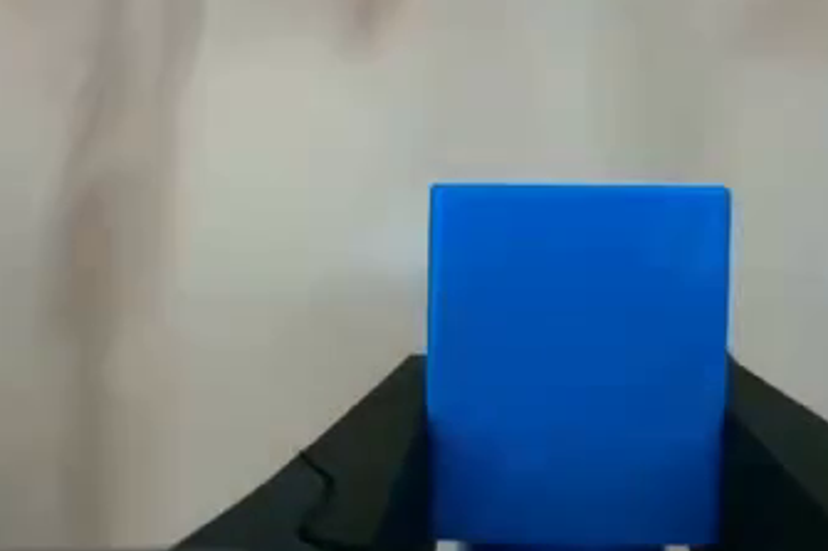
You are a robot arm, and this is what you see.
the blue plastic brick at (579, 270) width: 3 centimeters.
